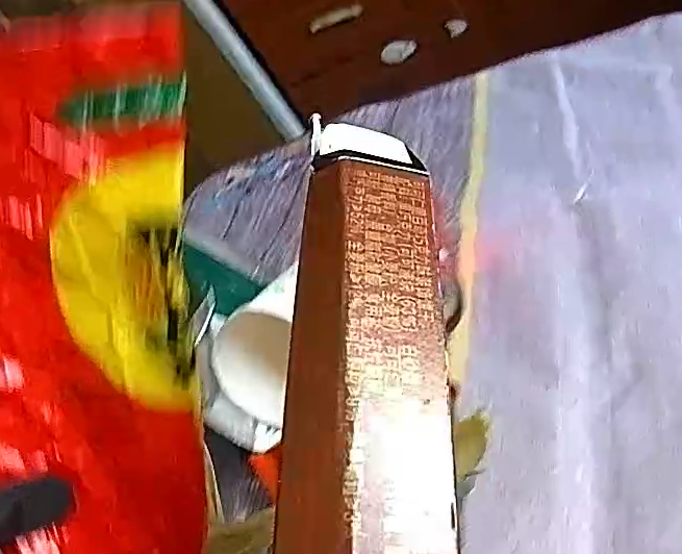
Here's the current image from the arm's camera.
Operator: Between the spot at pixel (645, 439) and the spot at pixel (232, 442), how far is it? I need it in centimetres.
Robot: Roughly 22.8 centimetres in a straight line.
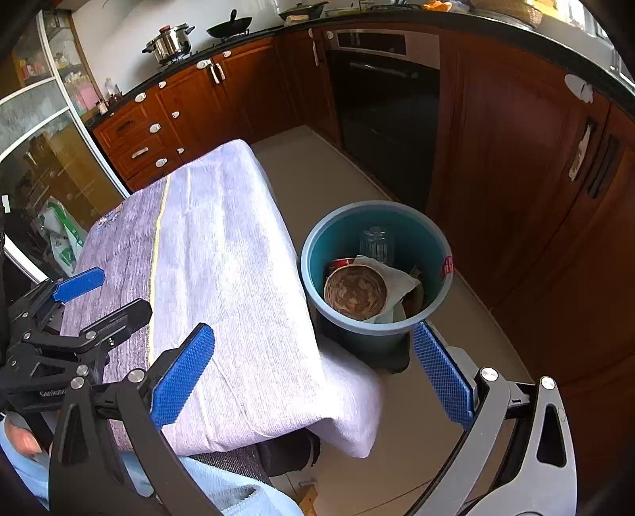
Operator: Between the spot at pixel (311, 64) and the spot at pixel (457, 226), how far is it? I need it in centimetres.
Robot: Roughly 93.1 centimetres in a straight line.
